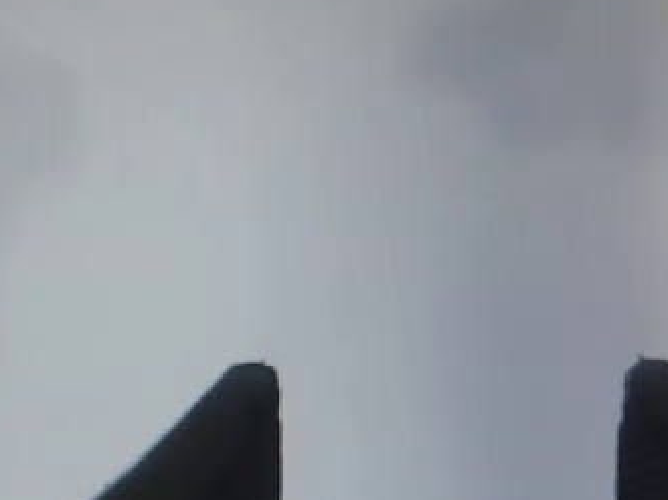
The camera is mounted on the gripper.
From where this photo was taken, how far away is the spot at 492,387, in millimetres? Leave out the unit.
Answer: 324
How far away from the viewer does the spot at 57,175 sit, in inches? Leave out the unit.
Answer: 12.7
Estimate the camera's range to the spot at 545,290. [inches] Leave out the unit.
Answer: 12.8
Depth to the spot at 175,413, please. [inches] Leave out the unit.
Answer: 12.7
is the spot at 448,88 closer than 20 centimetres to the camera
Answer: No.
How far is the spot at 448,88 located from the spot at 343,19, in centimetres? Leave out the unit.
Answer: 4.2
